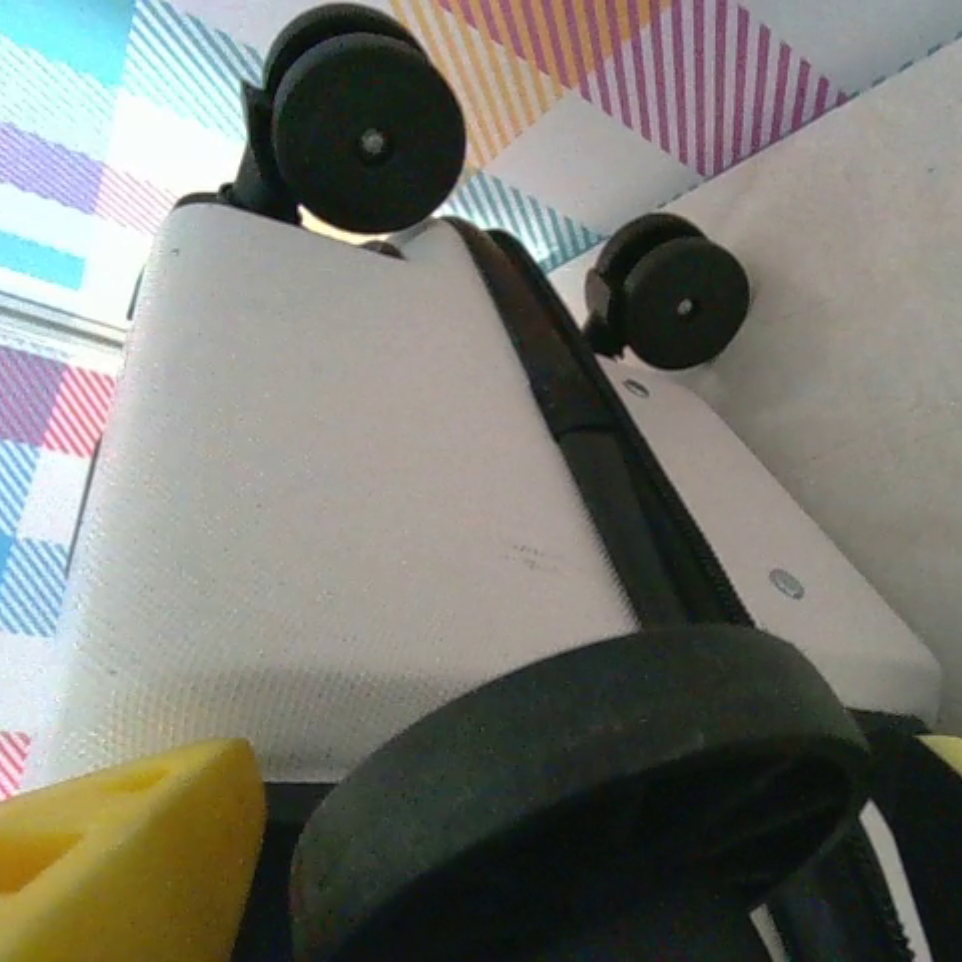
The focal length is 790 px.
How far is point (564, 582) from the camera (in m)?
0.155
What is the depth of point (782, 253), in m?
0.337
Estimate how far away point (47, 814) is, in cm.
7.2
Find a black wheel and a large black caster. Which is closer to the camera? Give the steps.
Black wheel: at (367, 121), depth ~ 23.1 cm
Large black caster: at (666, 291), depth ~ 32.4 cm
Depths: 23.1 < 32.4
Closer: black wheel
